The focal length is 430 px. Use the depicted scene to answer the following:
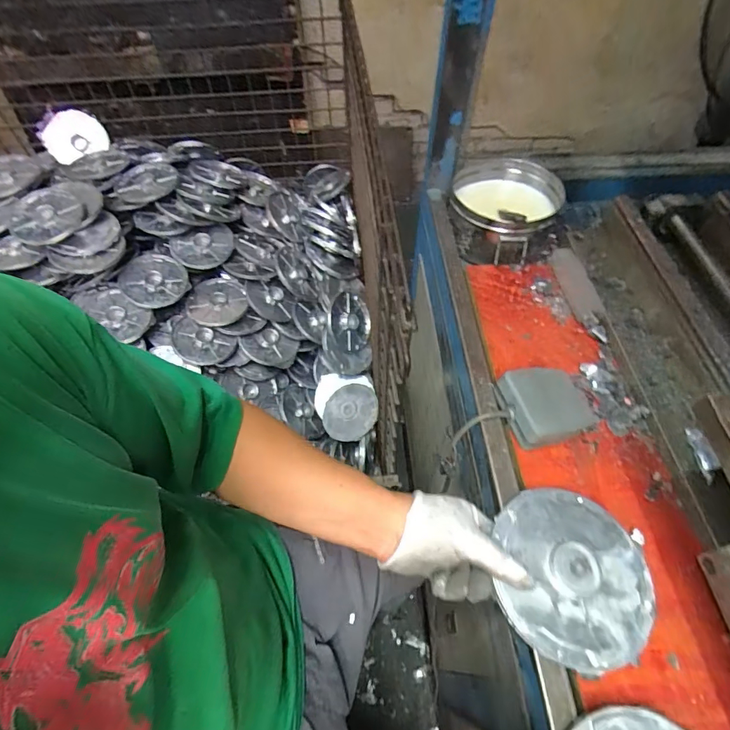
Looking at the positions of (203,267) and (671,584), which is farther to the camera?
(203,267)

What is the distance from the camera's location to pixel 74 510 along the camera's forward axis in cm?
22.5

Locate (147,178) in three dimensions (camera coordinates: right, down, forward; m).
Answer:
(-0.481, -0.414, 0.953)

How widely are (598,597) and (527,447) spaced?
0.144m

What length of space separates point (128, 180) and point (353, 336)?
0.609 m

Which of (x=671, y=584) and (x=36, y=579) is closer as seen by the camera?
(x=36, y=579)

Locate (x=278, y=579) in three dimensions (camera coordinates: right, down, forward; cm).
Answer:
(-9.2, 23.0, 46.0)

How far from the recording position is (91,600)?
21.7cm

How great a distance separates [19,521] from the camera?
0.200 meters

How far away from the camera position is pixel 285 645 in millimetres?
419

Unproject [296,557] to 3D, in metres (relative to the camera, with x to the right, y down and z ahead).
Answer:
(-0.080, 0.225, 0.505)

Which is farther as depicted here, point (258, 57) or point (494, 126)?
point (494, 126)

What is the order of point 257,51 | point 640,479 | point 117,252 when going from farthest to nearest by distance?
point 257,51 > point 117,252 > point 640,479

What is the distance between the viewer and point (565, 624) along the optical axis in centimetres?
34.5

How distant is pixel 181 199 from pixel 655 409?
96.5 cm

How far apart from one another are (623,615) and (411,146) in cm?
192.5

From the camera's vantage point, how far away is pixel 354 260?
3.306ft

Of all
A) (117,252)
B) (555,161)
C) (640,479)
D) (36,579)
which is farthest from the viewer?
(117,252)

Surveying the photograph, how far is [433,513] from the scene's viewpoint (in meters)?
0.363

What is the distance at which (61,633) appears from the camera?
21.1cm

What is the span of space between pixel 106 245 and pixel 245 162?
48.8cm

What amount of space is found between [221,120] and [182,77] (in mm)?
134

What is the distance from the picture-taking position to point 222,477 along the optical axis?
415 millimetres
